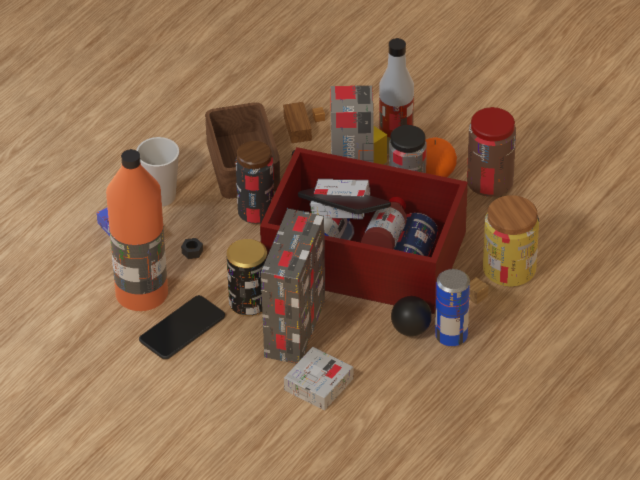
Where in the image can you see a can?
[245,276]

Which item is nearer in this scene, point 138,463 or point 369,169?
point 138,463

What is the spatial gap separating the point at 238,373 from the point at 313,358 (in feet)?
0.412

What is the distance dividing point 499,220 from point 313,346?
1.207 feet

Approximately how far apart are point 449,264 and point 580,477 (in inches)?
18.96

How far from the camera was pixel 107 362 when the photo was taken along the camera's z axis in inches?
172.56

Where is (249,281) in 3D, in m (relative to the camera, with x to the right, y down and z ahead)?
(-0.115, 0.068, 4.391)

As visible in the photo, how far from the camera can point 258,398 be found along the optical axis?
14.186ft

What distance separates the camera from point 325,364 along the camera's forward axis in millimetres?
4333

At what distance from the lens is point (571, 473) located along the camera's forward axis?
4.205m

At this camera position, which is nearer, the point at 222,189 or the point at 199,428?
the point at 199,428

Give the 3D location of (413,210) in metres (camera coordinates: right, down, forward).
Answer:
(0.159, -0.050, 4.574)

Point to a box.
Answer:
(318, 378)

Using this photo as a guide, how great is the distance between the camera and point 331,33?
195.39 inches

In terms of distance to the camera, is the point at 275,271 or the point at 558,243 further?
the point at 558,243

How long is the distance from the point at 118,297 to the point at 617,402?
842 millimetres

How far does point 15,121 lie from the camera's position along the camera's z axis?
15.750 ft

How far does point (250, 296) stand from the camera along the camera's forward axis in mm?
4416

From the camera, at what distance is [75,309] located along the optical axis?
4469 millimetres
